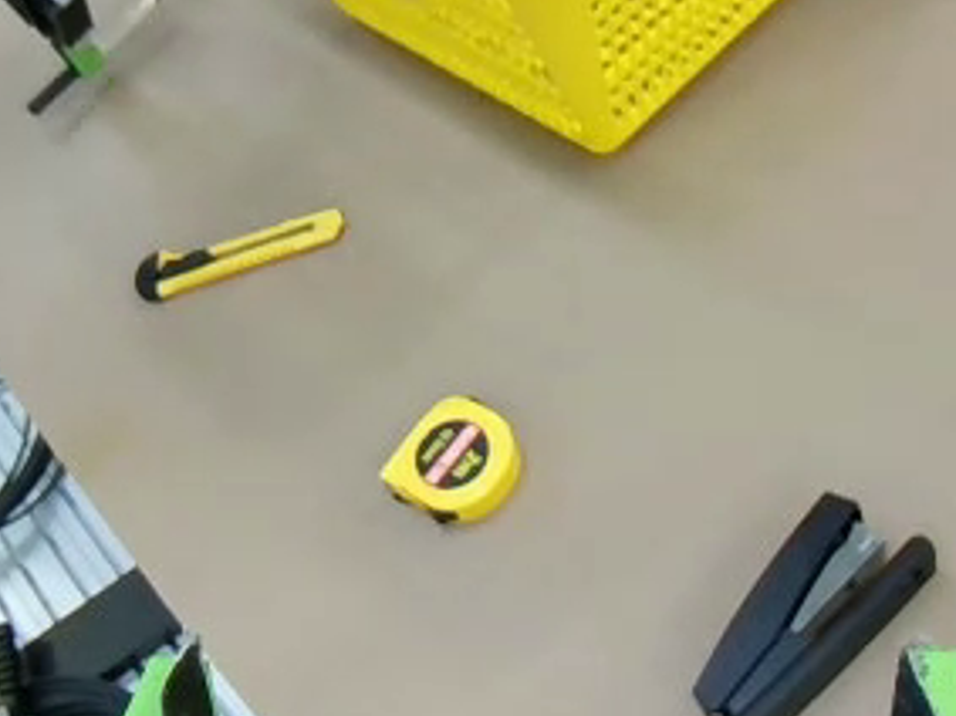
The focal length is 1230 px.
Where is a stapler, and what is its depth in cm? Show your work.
Location: (836, 585)
Opposite edges: (760, 582), (850, 659)
Apparent span = sqrt((850 - 760)**2 + (659 - 582)**2) = 118 px
Actual span ~ 5.1 cm
Depth = focal length * actual span / apparent span = 1230 * 5.1 / 118 = 53.2 cm
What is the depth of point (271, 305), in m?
0.73
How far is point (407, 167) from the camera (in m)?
0.76
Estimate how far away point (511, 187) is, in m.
0.73
